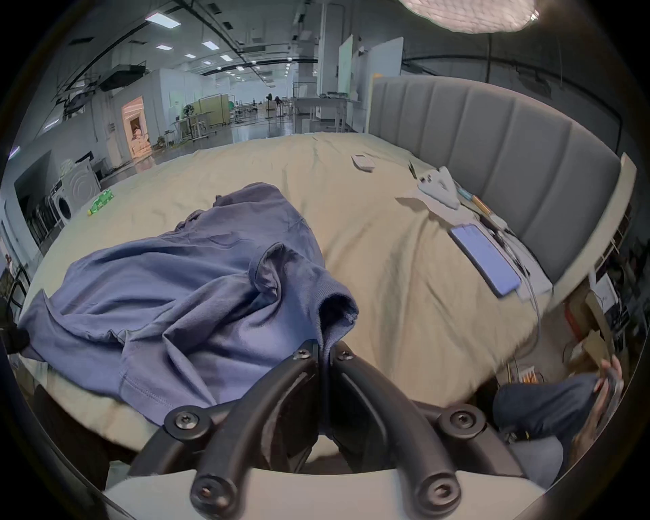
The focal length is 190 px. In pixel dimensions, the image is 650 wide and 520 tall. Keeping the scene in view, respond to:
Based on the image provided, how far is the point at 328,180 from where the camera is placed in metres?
0.430

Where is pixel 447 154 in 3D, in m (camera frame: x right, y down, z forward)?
(0.399, -0.342, 0.482)

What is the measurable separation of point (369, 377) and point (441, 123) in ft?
2.395

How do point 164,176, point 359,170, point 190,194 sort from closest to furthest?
point 190,194 < point 359,170 < point 164,176

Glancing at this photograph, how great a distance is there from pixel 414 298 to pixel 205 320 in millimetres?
228

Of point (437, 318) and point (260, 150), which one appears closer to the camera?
point (437, 318)

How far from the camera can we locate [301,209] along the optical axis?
1.103ft

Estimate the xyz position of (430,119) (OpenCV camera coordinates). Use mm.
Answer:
(371, -494, 488)

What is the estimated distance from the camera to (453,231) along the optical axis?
31.0 centimetres

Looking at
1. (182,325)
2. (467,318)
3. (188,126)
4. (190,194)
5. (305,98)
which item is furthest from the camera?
(188,126)

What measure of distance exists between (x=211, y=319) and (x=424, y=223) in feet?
1.151

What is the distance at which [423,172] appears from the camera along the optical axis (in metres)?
0.514

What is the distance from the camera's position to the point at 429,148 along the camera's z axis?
1.790 ft

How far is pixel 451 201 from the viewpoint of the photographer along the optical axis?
37.5 cm

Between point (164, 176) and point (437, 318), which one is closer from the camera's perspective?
point (437, 318)

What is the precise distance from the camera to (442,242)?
0.958 feet

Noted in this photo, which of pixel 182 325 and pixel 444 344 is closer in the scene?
pixel 182 325

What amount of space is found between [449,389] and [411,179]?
502mm

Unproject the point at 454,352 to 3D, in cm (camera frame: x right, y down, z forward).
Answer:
(14.4, 10.3, 16.7)

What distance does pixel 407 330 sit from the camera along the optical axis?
0.188 metres

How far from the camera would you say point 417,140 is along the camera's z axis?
59.0 cm

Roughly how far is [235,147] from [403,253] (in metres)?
0.838

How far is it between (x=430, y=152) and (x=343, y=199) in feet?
1.548
